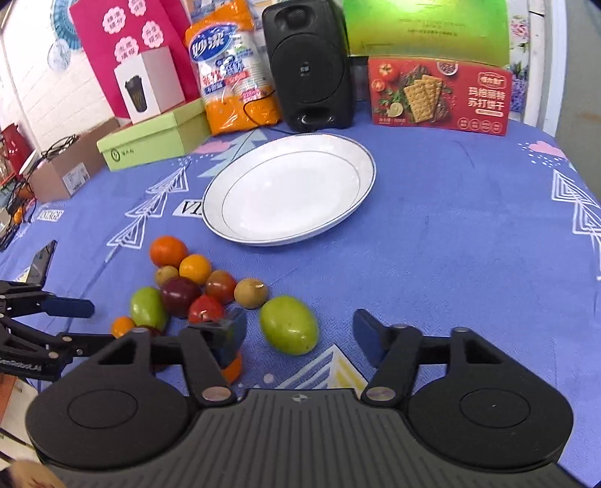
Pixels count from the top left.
the green fruit at (289,324) width ... 4.4 cm.
distance from camera to the pale green box at (178,131) ... 44.6 cm.
the red cracker box at (420,92) or the green fruit at (289,324) in front ... The green fruit.
Euclidean the pale green box at (178,131)–the red cracker box at (420,92) ... 41.1 cm.
est. distance the green fruit at (289,324) to the white plate at (289,190) ... 19.5 cm.
